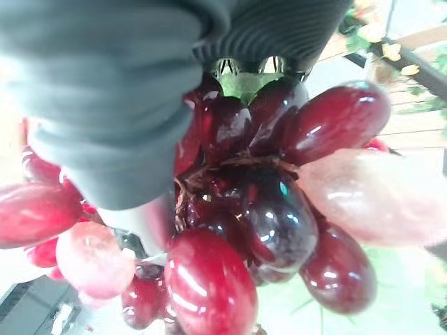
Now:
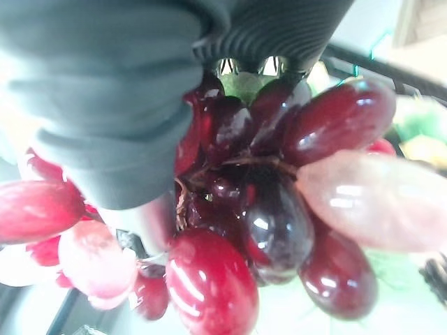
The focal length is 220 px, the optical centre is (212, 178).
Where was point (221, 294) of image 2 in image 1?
moved
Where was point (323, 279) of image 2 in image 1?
moved
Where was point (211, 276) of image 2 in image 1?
moved
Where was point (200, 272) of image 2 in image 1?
moved
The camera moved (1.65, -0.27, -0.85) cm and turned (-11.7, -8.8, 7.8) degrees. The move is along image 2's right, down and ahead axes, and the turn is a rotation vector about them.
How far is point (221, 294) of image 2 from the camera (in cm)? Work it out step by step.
Same point in image 1: it moved, so can't triangulate
Depth by eye: about 6.5 cm
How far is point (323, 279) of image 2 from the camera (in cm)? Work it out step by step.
Same point in image 1: it moved, so can't triangulate
Depth by eye: about 7.3 cm
